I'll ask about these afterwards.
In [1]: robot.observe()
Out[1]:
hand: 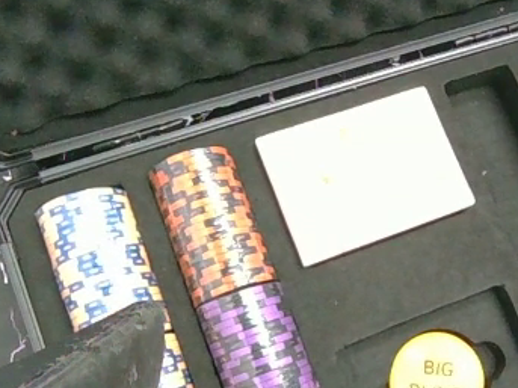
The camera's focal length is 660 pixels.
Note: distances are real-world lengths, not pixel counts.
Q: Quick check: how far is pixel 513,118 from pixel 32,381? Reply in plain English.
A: Measured in 3D, the distance from pixel 513,118 to pixel 32,381 is 31 centimetres.
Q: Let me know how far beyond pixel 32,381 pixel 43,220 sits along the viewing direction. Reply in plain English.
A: From the viewpoint, pixel 43,220 is farther than pixel 32,381 by approximately 20 centimetres.
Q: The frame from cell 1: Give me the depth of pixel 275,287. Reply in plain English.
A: From the lens, pixel 275,287 is about 29 centimetres away.
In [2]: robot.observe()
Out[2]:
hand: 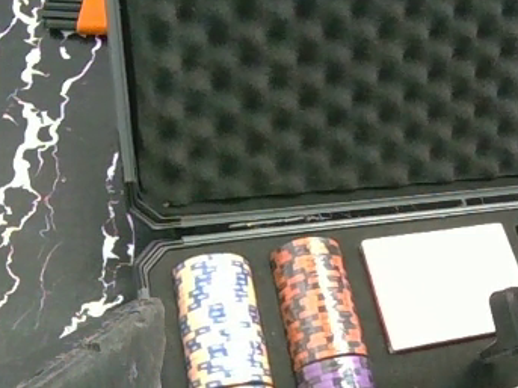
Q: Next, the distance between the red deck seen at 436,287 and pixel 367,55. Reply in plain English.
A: The straight-line distance between the red deck seen at 436,287 and pixel 367,55 is 14 centimetres.
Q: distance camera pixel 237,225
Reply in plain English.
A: From the viewpoint of this photo, pixel 237,225 is 36 centimetres away.
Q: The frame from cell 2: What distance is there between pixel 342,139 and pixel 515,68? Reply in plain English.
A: Pixel 342,139 and pixel 515,68 sit about 12 centimetres from each other.
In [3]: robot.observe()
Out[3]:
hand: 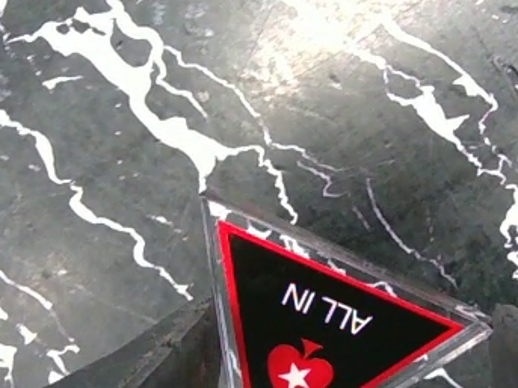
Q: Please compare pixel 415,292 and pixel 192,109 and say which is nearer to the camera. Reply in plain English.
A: Looking at pixel 415,292 and pixel 192,109, the camera sits closer to pixel 415,292.
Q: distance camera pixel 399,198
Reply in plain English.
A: Along the camera's viewing axis, pixel 399,198 is 19 centimetres out.
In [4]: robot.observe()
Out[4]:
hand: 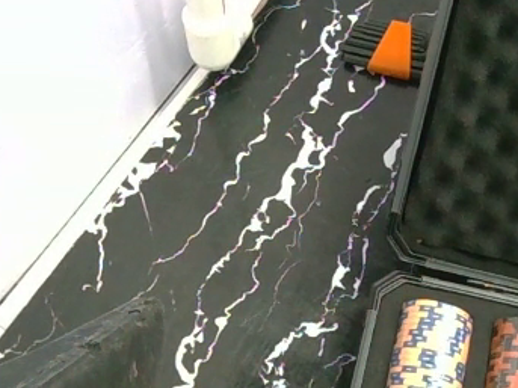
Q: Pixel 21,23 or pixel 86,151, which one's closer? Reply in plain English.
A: Between pixel 86,151 and pixel 21,23, the one more in the foreground is pixel 21,23.
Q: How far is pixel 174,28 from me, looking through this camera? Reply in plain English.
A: Seen from the camera, pixel 174,28 lies at a depth of 49 centimetres.
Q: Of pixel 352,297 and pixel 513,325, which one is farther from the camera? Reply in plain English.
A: Out of pixel 513,325 and pixel 352,297, the one further from the camera is pixel 352,297.
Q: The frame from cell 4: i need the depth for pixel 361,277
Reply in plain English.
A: The camera is separated from pixel 361,277 by 41 centimetres.
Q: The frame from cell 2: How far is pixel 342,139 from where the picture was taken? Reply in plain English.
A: The distance from the camera to pixel 342,139 is 39 centimetres.
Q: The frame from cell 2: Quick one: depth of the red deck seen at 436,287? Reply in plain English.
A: The z-distance from the camera to the red deck seen at 436,287 is 35 centimetres.
